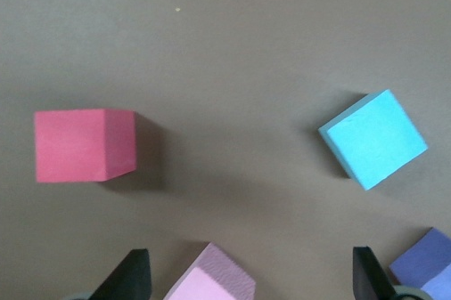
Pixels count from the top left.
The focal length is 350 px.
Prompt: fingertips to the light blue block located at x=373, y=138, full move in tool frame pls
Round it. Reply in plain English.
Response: The hand-frame displacement from the fingertips to the light blue block located at x=373, y=138 is 9 centimetres to the right, 4 centimetres up and 12 centimetres forward.

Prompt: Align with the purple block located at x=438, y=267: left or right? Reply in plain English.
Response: Easy: right.

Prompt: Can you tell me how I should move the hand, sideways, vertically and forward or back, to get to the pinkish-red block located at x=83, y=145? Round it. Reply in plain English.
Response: Move the gripper 14 centimetres to the left, 3 centimetres up and 12 centimetres forward.

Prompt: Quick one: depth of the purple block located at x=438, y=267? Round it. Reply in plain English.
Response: 28 centimetres.

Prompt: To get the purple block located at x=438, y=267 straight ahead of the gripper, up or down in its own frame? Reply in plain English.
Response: In the end effector's frame, pointing straight at the purple block located at x=438, y=267 requires the gripper to move down.

